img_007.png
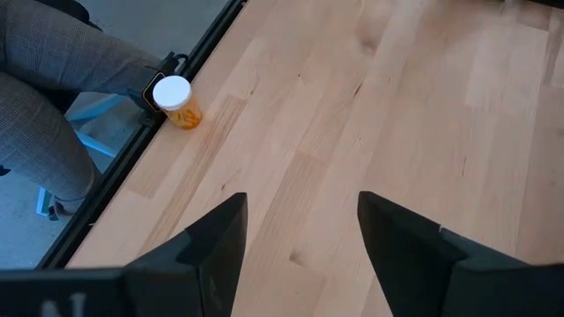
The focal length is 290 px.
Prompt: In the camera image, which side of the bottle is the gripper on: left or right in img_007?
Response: Right

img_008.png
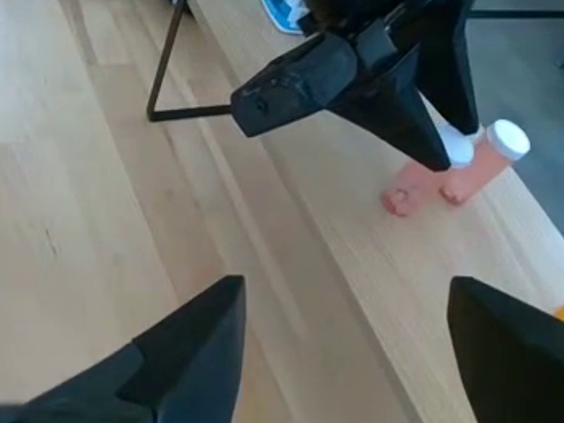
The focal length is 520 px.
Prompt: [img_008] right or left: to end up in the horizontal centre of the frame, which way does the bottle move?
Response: Left

